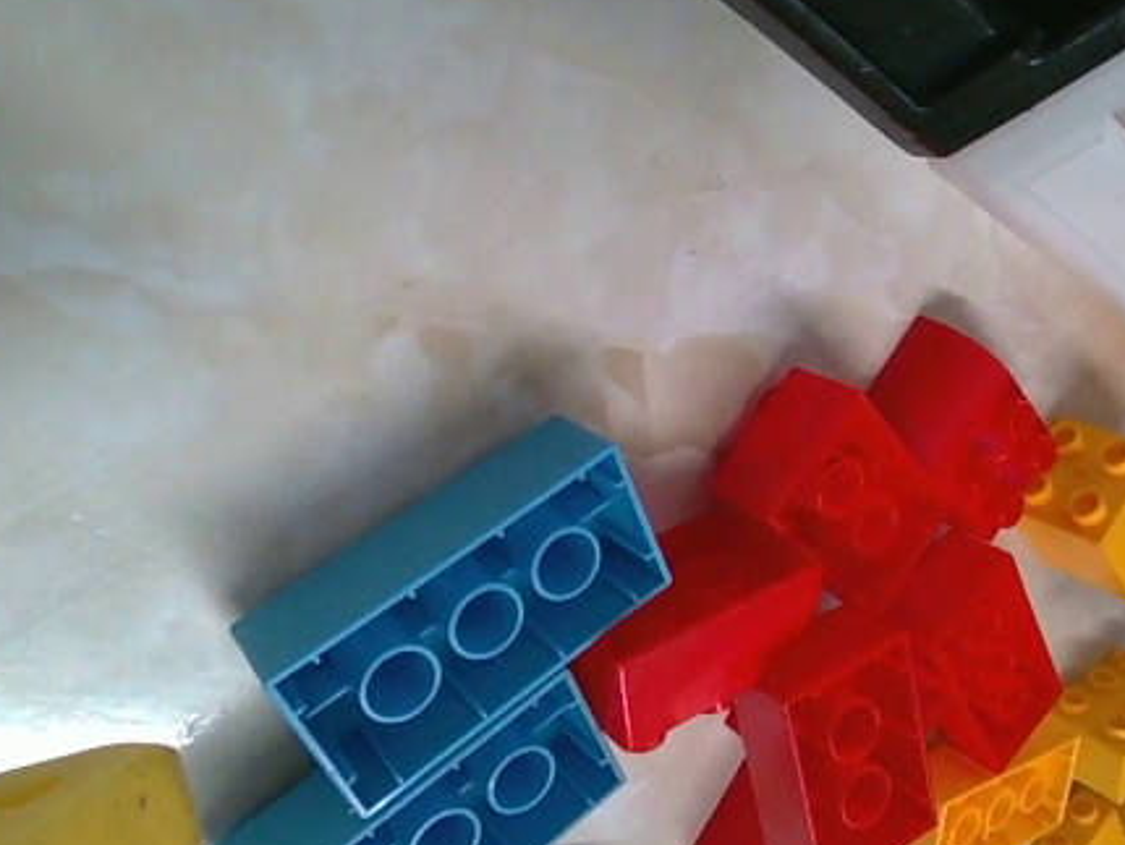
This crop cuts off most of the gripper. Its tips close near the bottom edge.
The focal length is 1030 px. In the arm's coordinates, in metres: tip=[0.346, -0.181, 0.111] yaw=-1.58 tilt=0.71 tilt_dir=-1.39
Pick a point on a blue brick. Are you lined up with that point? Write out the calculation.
Blue brick: pixel (417, 637)
Going straight down, the gripper lands at: (317, 493)
Gap right in the image ≈ 0.006 m
Gap up in the image ≈ -0.020 m
Image right, in the arm's axes = (cos(yaw), sin(yaw)) = (cos(-1.58), sin(-1.58)) = (-0.009, -1.000)
Image up, in the arm's axes = (-sin(yaw), cos(yaw)) = (1.000, -0.009)
Move = gap right × image right + gap up × image up = 0.006 × (-0.009, -1.000) + (-0.020) × (1.000, -0.009) = (-0.020, -0.006) m
New position = tip + move = (0.346, -0.181) + (-0.020, -0.006) = (0.326, -0.187) m
Distance to move = √((-0.020)² + (-0.006)²) = 0.021 m
Lined up (within 0.02 m)? 0.021 ≥ 0.02, so no
